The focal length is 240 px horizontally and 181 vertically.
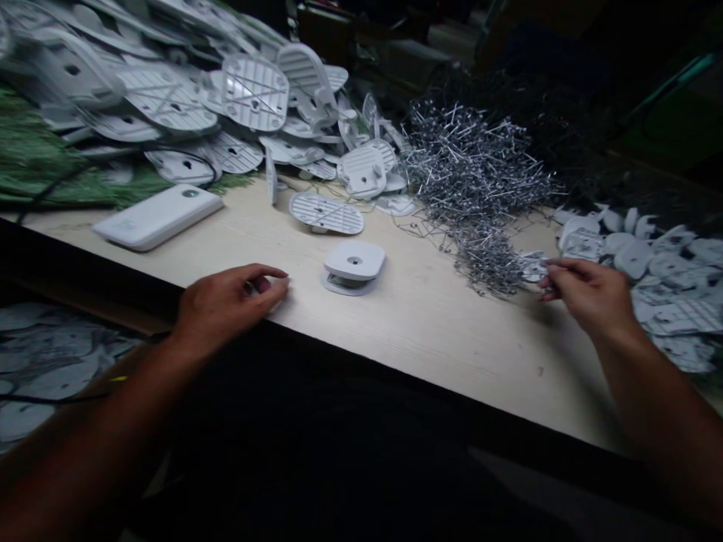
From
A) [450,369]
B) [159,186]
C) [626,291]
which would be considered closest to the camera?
[626,291]

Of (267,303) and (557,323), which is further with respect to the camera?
(557,323)

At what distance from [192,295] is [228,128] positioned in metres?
0.40

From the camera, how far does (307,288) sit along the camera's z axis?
37.2cm

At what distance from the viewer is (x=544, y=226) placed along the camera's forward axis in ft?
1.67

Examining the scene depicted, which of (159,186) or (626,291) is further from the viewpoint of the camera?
(159,186)

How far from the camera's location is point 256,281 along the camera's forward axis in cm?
35.9

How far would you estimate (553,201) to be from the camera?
0.51 metres

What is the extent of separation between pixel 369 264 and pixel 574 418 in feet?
1.35

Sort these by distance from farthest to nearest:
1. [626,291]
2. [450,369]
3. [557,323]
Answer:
[557,323] > [450,369] > [626,291]

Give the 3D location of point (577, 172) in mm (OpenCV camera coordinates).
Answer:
(517, -315, 496)

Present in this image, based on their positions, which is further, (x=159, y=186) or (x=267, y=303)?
(x=159, y=186)

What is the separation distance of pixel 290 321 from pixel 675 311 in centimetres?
66.9

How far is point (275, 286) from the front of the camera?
0.33 m

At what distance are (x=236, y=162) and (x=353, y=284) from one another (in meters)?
0.37

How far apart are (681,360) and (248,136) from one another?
0.91 metres

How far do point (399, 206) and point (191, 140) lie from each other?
37.3 cm

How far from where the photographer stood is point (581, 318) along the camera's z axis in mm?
245

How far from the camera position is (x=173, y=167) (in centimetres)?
44.4

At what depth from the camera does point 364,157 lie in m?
0.47

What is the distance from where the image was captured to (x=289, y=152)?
45.4 centimetres

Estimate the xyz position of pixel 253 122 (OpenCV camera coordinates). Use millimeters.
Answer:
(-168, -318, 421)

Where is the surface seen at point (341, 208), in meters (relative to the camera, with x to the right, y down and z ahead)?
(-0.032, -0.151, 0.445)
